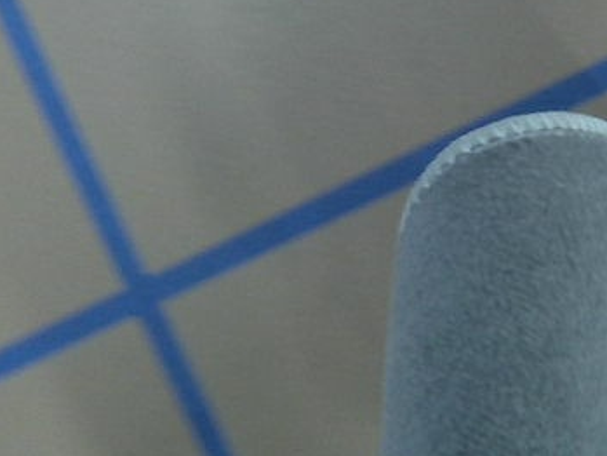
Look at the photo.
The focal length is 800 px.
Prompt: Which sits further from the lens, the point at (202,437) or the towel near (569,399)?
Response: the point at (202,437)

Prompt: How far does the towel near (569,399) sit from the point at (581,281)? Answer in centimetres.
Response: 2.5cm

Prompt: From where this photo was taken, how far away is the point at (7,413)? Answer in centimetres.
Response: 30.6cm

Prompt: Which sits closer to the camera, the point at (256,362) or the point at (531,282), in this frame?
Response: the point at (531,282)

Prompt: i need the depth for the point at (162,239)
Answer in centimetres.
Response: 28.9cm

Prompt: Range to the point at (581,281)? Answer in centimetres.
Response: 16.6cm

Prompt: the point at (211,234) further than 60cm from cam
(yes/no)
Response: no

